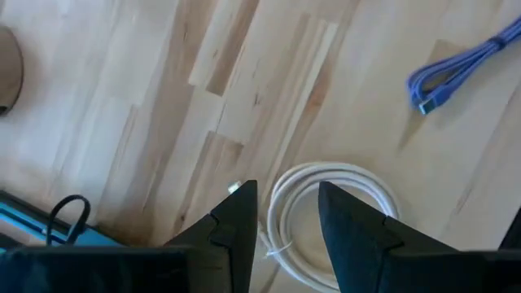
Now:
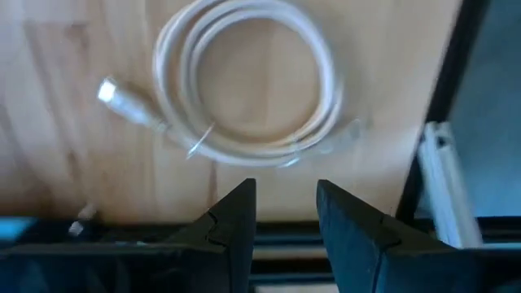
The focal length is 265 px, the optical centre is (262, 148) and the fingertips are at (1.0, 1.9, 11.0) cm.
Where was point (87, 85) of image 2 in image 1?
[222, 177]
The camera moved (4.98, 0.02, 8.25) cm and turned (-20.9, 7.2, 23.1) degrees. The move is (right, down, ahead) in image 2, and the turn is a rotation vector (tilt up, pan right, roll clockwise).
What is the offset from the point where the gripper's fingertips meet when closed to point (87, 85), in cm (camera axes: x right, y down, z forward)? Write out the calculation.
Match in image 1: (222, 177)
Lens distortion: small
Corrected for the turn = (222, 177) rotated by (20.9, -7.2, -23.1) degrees = (182, 102)
Shift in x = 182 − 87 = 95 px
Pixels from centre = 182 − 262 = -80 px
Depth = (focal length × move right − pixels from centre × move ahead) ÷ shift = (265 × 4.98 − (-80) × 8.25) ÷ 95 = (1319.7 − (-660)) ÷ 95 = 1979.7 ÷ 95 = 20.8 cm
Right of the camera ≈ -13.9 cm
Down from the camera ≈ -5.0 cm
From the fingertips = (right, down, depth) − fingertips = (-13.9, -5.0, 20.8) − (1.0, 1.9, 11.0) = (-14.9, -6.9, 9.8) cm
Is that point where the fingertips would close? no
